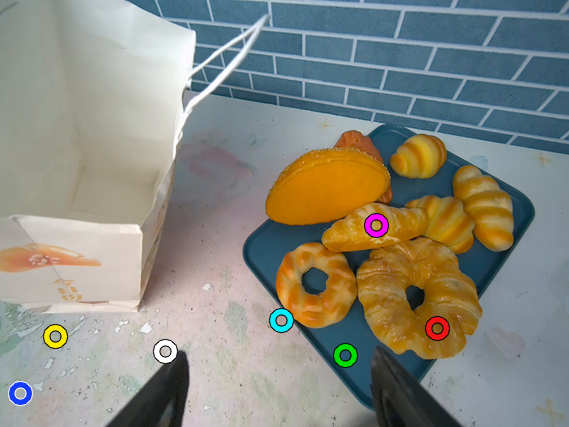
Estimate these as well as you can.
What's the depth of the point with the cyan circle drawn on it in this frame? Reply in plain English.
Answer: Somewhere near 12.6 inches.
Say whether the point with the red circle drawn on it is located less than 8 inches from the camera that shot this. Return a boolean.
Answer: false
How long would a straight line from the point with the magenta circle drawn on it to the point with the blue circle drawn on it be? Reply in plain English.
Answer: 19.8 inches or so.
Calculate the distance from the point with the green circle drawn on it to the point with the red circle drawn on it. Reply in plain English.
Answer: It comes to 4.2 inches.
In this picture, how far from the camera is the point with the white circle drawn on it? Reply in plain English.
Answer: Its depth is about 12.0 inches.
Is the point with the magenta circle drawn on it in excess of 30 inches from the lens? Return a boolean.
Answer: false
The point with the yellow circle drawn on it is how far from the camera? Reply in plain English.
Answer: Approximately 12.7 inches.
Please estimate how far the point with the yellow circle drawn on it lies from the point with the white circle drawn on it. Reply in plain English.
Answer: Roughly 6.7 inches in a straight line.
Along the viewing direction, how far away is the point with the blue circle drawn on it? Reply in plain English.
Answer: The camera is 11.4 inches from the point with the blue circle drawn on it.
